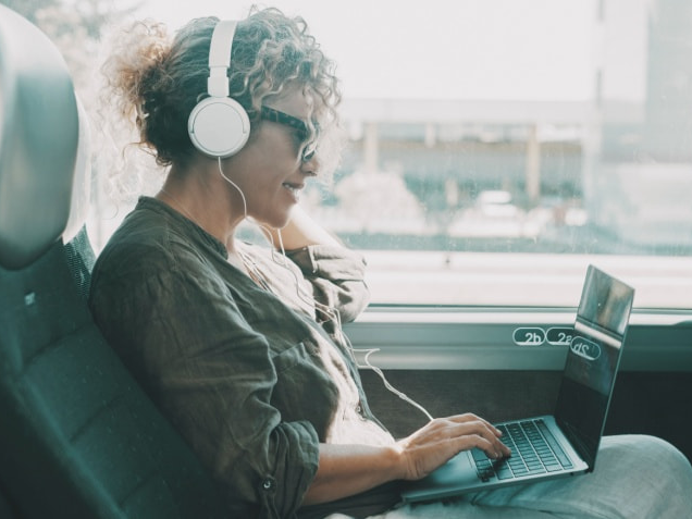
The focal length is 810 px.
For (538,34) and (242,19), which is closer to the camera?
(242,19)

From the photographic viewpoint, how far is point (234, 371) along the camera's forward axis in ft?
3.32

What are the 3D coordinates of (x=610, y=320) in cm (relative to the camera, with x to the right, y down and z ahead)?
(43, 10, 133)

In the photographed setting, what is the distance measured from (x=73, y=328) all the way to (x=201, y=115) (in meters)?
0.38

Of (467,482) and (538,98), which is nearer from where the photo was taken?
(467,482)

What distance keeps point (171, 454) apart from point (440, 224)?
103 centimetres

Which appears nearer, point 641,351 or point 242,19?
point 242,19

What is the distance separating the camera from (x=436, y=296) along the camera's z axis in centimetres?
188

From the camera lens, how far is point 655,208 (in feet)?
6.13

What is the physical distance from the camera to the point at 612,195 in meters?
1.86

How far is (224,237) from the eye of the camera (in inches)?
50.3

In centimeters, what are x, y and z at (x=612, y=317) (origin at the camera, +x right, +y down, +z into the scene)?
(43, 9, 133)

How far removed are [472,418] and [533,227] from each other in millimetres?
741

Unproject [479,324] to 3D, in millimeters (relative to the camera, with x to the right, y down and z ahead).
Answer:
(294, 144, 1795)

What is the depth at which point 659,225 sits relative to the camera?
1877 mm

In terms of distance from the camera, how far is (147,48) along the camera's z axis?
1246mm

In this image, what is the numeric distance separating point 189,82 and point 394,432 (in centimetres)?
93

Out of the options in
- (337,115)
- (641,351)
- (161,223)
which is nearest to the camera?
(161,223)

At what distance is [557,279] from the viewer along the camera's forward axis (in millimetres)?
1881

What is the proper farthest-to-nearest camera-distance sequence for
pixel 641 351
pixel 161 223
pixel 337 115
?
pixel 641 351 → pixel 337 115 → pixel 161 223

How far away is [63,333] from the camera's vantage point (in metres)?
0.92

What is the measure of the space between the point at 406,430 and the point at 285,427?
796 mm

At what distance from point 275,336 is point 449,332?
27.5 inches
